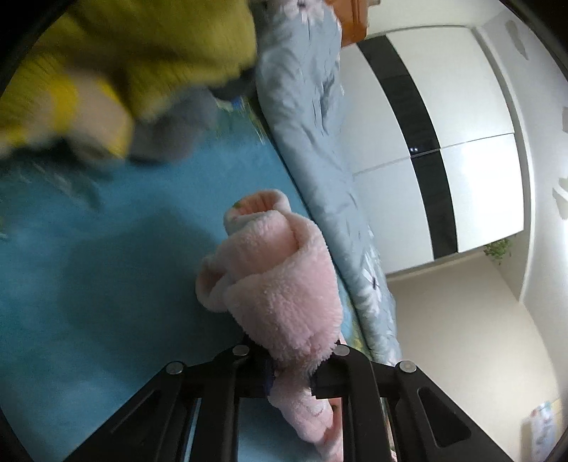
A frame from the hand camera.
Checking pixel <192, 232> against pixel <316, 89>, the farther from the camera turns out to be pixel <316, 89>.
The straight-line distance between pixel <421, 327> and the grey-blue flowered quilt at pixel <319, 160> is 281.3 cm.
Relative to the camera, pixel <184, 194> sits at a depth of 20.4 cm.
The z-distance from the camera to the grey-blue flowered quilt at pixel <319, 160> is 53.5 cm.
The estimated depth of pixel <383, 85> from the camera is 119.9 cm.
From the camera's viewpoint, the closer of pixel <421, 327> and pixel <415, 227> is pixel <415, 227>.
